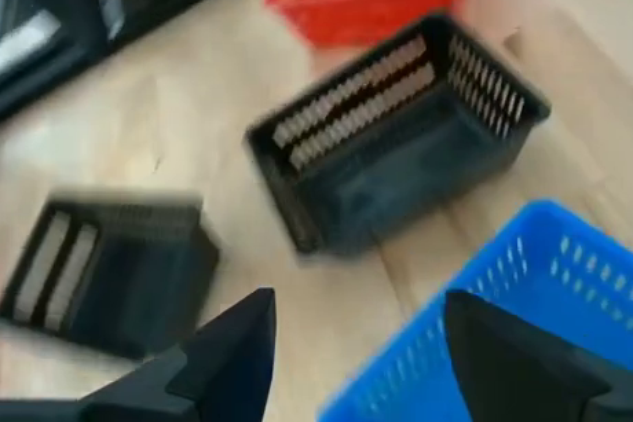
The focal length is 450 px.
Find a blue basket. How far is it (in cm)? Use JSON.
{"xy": [553, 271], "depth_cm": 23.3}
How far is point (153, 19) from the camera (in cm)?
48.9
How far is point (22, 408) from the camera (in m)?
0.035
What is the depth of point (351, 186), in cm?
31.4
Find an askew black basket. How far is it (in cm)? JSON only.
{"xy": [412, 124], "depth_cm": 31.6}
